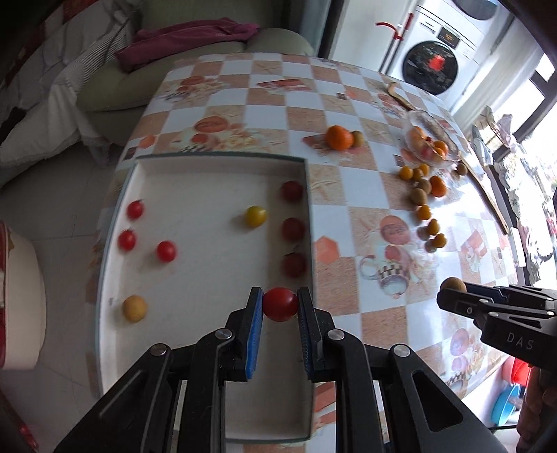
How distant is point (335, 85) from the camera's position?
36.7 cm

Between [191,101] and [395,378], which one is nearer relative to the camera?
[395,378]

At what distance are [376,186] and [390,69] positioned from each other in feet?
4.367

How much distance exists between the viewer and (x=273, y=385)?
0.173 meters

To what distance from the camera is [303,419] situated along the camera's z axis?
15.5cm

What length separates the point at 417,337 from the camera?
20.7cm

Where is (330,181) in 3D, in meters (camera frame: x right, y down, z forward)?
(0.066, -0.074, 0.268)

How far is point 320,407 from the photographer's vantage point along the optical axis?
0.171 metres

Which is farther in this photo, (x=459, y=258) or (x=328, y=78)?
(x=328, y=78)

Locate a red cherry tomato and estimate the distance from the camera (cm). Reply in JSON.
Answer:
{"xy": [280, 304], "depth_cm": 11.2}

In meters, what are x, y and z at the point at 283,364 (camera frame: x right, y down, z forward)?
(0.003, 0.123, 0.183)

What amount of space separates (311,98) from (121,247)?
1.254 feet

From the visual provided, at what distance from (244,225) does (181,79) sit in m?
0.381

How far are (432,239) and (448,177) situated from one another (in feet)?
0.563

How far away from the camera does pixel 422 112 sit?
0.995 feet

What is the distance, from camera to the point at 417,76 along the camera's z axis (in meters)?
1.013

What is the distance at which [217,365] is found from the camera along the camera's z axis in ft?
0.209

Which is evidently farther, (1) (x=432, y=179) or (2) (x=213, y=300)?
(1) (x=432, y=179)
